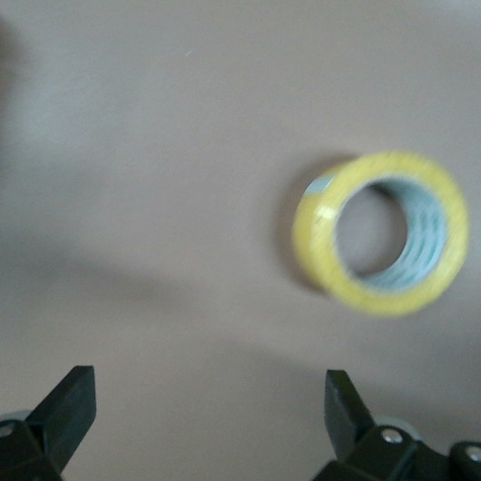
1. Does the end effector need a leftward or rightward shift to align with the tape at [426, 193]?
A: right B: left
A
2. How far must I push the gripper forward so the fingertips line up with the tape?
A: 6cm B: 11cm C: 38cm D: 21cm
B
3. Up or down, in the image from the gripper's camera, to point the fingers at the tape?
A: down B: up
B
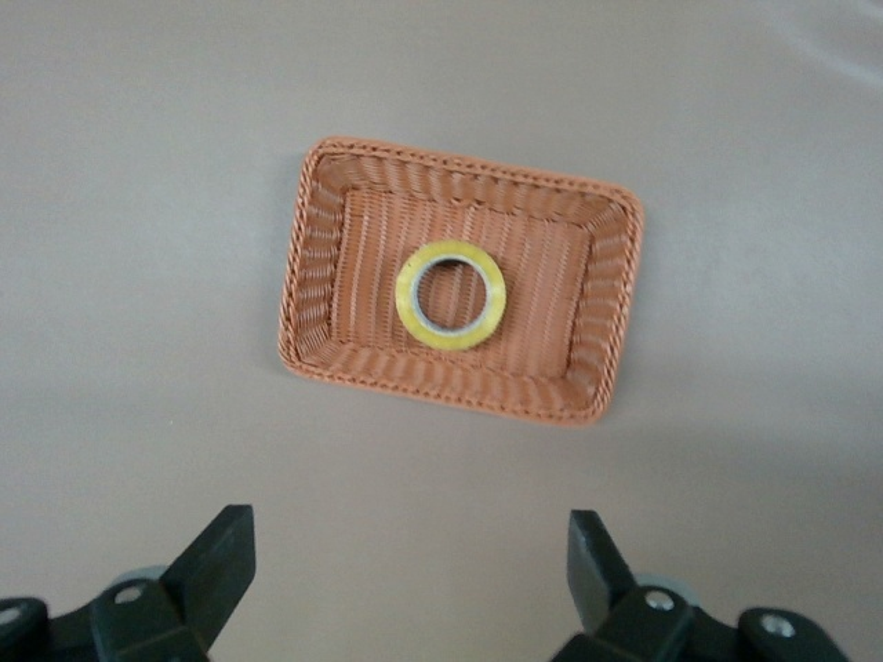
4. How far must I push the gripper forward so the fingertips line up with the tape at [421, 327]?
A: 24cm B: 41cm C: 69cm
B
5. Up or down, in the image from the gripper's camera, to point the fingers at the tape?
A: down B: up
B
